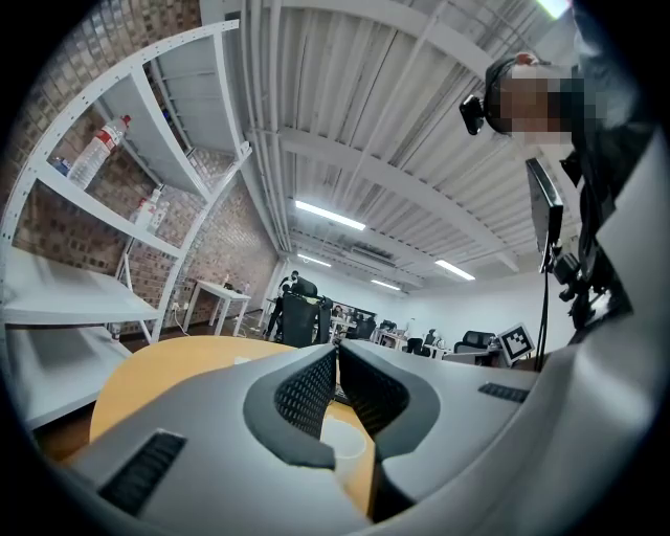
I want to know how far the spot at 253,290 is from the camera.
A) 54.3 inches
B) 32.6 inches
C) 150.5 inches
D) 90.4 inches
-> C)
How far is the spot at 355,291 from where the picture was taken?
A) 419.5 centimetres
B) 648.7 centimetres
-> A)
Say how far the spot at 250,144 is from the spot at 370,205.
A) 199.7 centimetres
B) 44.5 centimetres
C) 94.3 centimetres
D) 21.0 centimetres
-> A)
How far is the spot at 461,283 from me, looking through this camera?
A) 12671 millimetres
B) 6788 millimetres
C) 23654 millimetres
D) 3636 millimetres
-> D)
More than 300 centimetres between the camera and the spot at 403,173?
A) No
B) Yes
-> A)
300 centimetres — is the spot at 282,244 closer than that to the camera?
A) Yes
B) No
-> B)
